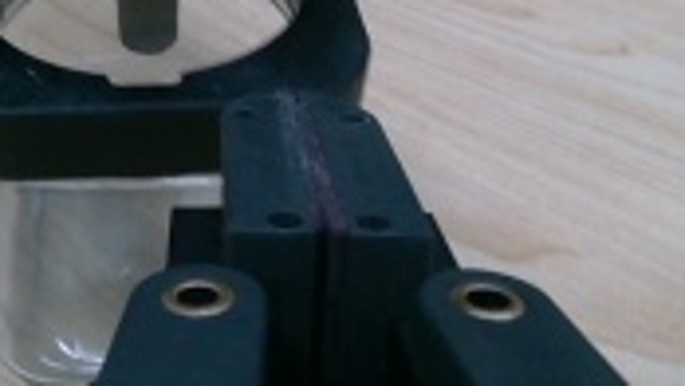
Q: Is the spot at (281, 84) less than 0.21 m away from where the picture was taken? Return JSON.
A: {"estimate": true}
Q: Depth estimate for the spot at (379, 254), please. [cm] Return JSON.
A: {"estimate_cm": 7.8}
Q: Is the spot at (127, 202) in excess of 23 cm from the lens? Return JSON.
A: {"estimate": false}
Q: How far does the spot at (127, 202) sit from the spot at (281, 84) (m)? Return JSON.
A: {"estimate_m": 0.031}
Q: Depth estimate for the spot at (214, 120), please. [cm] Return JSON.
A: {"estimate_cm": 11.2}
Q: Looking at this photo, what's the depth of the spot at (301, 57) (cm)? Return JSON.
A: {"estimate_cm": 12.2}
